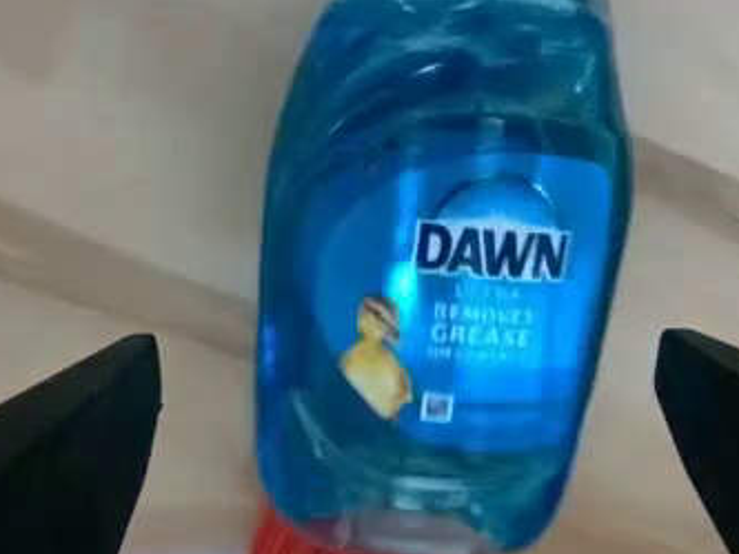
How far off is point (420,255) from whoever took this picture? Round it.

approx. 13 centimeters

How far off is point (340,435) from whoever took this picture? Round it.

approx. 14 centimeters

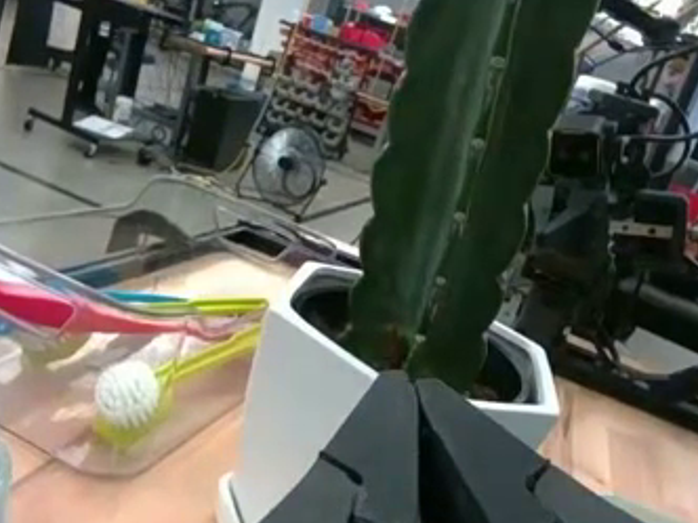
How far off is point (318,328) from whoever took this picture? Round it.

approx. 34 centimeters

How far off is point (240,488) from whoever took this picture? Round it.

approx. 33 centimeters

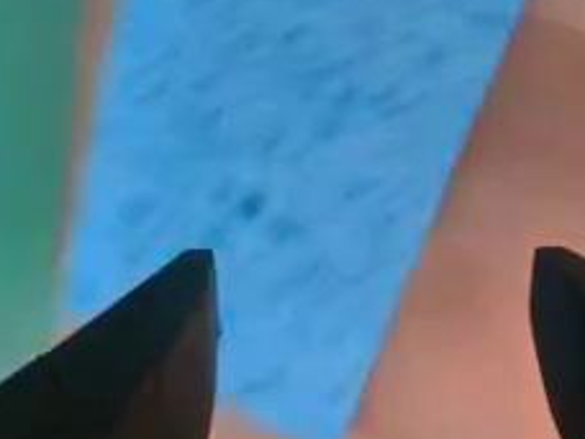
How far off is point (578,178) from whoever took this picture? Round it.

approx. 14 centimeters

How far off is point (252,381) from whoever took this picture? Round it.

approx. 17 centimeters

